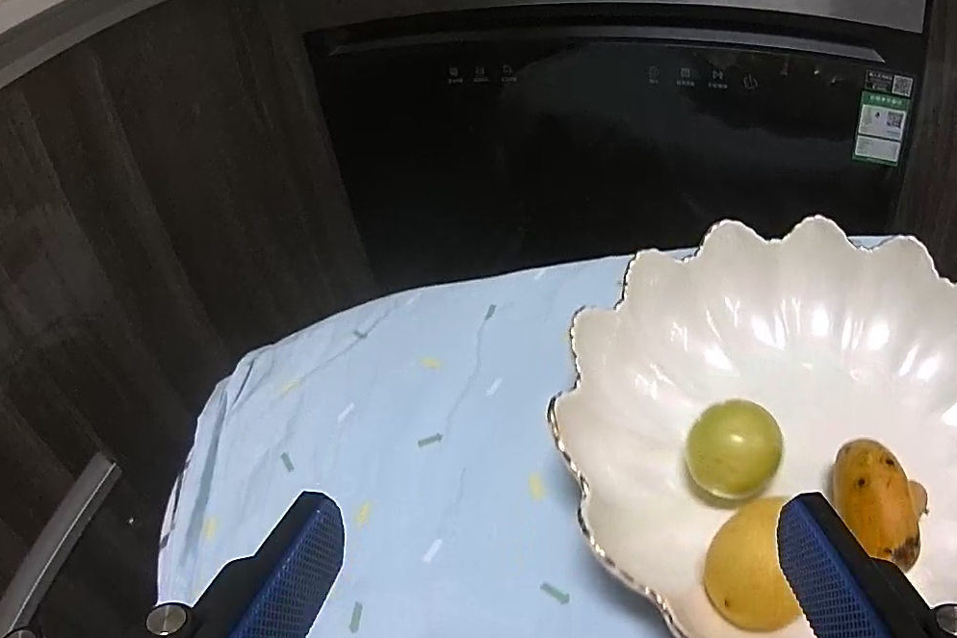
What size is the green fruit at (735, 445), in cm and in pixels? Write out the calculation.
Real size ≈ 5.1 cm
Endpoints: (706, 499), (758, 404)
Size in the image = √((758 - 706)² + (499 - 404)²) = 108 px
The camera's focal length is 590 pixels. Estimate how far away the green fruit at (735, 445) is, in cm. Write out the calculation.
Distance from the camera = focal length × real size / size in the image = 590 × 5.1 / 108 = 27.9 cm
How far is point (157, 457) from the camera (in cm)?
47.2
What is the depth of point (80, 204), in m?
0.357
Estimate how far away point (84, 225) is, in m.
0.364
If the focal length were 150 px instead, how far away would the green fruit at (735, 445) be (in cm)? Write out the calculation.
Distance from the camera = focal length × real size / size in the image = 150 × 5.1 / 108 = 7.1 cm
